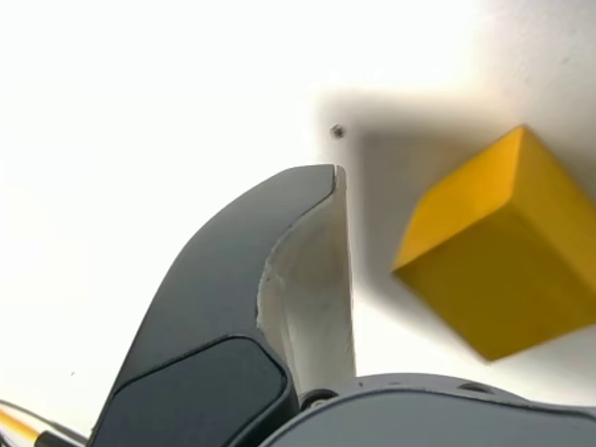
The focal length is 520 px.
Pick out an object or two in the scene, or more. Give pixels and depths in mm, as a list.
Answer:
- yellow cube (511,245): 119 mm

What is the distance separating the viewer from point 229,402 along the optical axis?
0.07 meters

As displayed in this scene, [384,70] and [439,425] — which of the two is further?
[384,70]

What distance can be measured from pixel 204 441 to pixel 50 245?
23.9 cm

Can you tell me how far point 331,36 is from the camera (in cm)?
15.0

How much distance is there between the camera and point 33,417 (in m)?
0.42

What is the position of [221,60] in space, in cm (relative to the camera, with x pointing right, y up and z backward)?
(-2.4, 5.3, -17.0)

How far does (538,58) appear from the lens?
0.13 meters

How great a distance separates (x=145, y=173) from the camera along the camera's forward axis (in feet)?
0.70

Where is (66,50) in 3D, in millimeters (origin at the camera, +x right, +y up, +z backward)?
(-84, 63, -194)

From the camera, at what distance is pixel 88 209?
0.797 feet

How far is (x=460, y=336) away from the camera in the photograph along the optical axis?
139 millimetres

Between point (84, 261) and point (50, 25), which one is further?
point (84, 261)

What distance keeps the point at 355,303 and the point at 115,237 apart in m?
0.12

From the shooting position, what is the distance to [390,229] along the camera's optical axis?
0.18m

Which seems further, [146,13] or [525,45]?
[146,13]

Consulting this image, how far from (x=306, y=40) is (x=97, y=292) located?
19.1 cm

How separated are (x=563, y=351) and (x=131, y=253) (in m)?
0.19
